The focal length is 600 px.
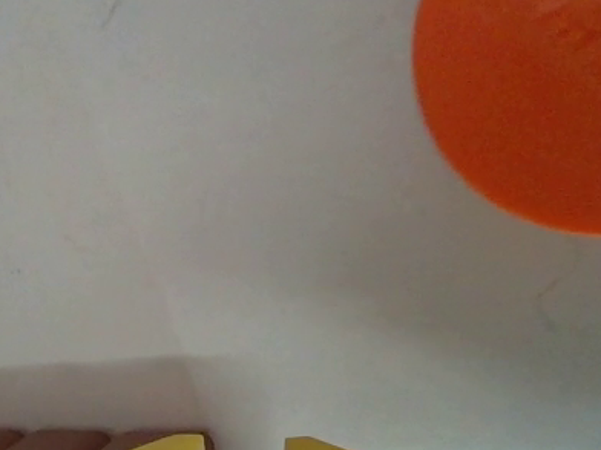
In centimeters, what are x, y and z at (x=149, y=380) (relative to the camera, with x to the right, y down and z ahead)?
(-3.4, 3.6, 13.4)

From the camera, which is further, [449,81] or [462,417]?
[462,417]

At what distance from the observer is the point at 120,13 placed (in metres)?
0.120

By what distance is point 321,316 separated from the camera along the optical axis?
118mm

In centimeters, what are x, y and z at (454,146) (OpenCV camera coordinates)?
(2.1, -1.1, 8.5)

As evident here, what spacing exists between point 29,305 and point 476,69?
0.376ft

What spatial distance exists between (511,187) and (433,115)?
14 mm

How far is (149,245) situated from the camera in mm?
127

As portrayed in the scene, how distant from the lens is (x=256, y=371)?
124mm

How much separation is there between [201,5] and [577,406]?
0.321 ft

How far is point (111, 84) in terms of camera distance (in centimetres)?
12.3

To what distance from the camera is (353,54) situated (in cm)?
10.7

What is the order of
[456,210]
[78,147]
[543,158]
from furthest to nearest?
[78,147] → [456,210] → [543,158]

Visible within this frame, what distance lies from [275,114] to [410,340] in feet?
0.160

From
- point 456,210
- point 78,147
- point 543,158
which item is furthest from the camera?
point 78,147

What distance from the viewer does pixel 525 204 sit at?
83 millimetres

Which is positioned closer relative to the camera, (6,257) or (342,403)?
(342,403)

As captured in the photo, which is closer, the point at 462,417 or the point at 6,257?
the point at 462,417

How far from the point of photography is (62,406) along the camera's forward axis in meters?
0.144

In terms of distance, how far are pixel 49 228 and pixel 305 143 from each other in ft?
0.215

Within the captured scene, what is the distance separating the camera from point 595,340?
10.3cm

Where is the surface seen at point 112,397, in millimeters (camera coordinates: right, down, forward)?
(-45, 41, 138)

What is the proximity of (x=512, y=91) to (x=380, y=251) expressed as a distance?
0.130 feet
